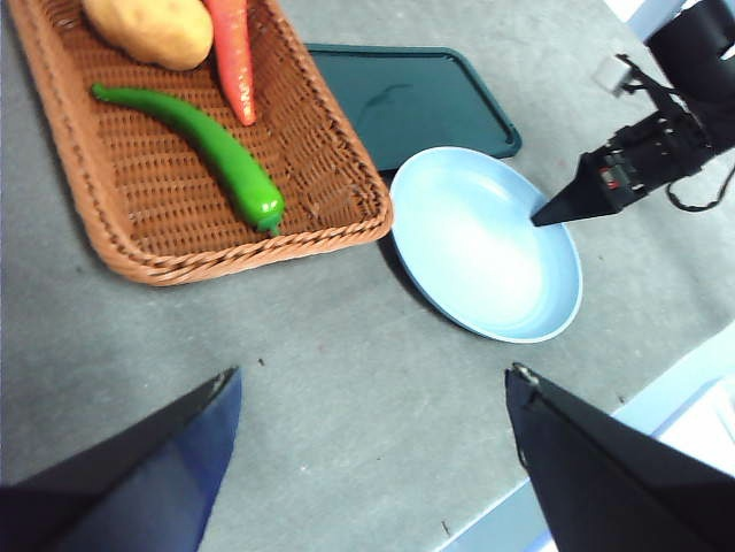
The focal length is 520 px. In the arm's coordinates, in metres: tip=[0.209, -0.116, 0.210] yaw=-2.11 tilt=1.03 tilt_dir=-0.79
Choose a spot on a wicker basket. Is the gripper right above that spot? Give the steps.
Wicker basket: at (138, 259)
Going straight down, the gripper lands at: (233, 528)
Gap right in the image ≈ -0.079 m
Gap up in the image ≈ 0.110 m
Image right, in the arm's axes = (cos(yaw), sin(yaw)) = (cos(-2.11), sin(-2.11)) = (-0.513, -0.858)
Image up, in the arm's axes = (-sin(yaw), cos(yaw)) = (0.858, -0.513)
Move = gap right × image right + gap up × image up = -0.079 × (-0.513, -0.858) + 0.110 × (0.858, -0.513) = (0.135, 0.011) m
Target = tip + move = (0.209, -0.116) + (0.135, 0.011) = (0.344, -0.105) m
Distance to move = √(0.135² + 0.011²) = 0.135 m
Lined up (within 0.02 m)? 0.135 ≥ 0.02, so no
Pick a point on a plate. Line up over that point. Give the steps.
Plate: at (488, 247)
Going straight down, the gripper lands at: (233, 528)
Gap right in the image ≈ 0.196 m
Gap up in the image ≈ 0.249 m
Image right, in the arm's axes = (cos(yaw), sin(yaw)) = (cos(-2.11), sin(-2.11)) = (-0.513, -0.858)
Image up, in the arm's axes = (-sin(yaw), cos(yaw)) = (0.858, -0.513)
Move = gap right × image right + gap up × image up = 0.196 × (-0.513, -0.858) + 0.249 × (0.858, -0.513) = (0.113, -0.296) m
Target = tip + move = (0.209, -0.116) + (0.113, -0.296) = (0.322, -0.412) m
Distance to move = √(0.113² + (-0.296)²) = 0.317 m
Lined up before the move (within 0.02 m)? 0.317 ≥ 0.02, so no
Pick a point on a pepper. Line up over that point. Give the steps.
Pepper: at (207, 144)
Going straight down, the gripper lands at: (233, 528)
Gap right in the image ≈ -0.063 m
Gap up in the image ≈ 0.232 m
Image right, in the arm's axes = (cos(yaw), sin(yaw)) = (cos(-2.11), sin(-2.11)) = (-0.513, -0.858)
Image up, in the arm's axes = (-sin(yaw), cos(yaw)) = (0.858, -0.513)
Move = gap right × image right + gap up × image up = -0.063 × (-0.513, -0.858) + 0.232 × (0.858, -0.513) = (0.231, -0.065) m
Target = tip + move = (0.209, -0.116) + (0.231, -0.065) = (0.440, -0.181) m
Distance to move = √(0.231² + (-0.065)²) = 0.240 m
Lined up before the move (within 0.02 m)? 0.240 ≥ 0.02, so no
